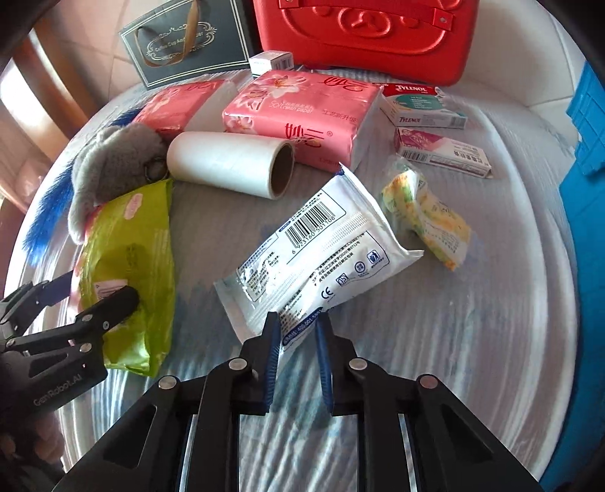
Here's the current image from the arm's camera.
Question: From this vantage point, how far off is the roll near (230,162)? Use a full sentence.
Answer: The camera is separated from the roll near (230,162) by 149 mm.

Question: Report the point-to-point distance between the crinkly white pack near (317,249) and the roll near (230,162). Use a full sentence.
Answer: The estimated distance from the roll near (230,162) to the crinkly white pack near (317,249) is 91 mm.

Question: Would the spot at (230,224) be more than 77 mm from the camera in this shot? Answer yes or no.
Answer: Yes

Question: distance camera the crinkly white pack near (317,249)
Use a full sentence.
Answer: In camera coordinates, the crinkly white pack near (317,249) has a depth of 115 mm.

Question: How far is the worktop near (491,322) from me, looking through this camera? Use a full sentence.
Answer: In camera coordinates, the worktop near (491,322) has a depth of 121 mm.

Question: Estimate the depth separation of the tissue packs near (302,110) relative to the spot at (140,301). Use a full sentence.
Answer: The depth gap between the spot at (140,301) and the farther tissue packs near (302,110) is 22 mm.

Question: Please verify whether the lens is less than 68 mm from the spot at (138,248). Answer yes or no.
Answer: No

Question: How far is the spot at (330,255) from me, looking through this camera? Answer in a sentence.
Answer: The camera's distance to the spot at (330,255) comes out to 111 mm.

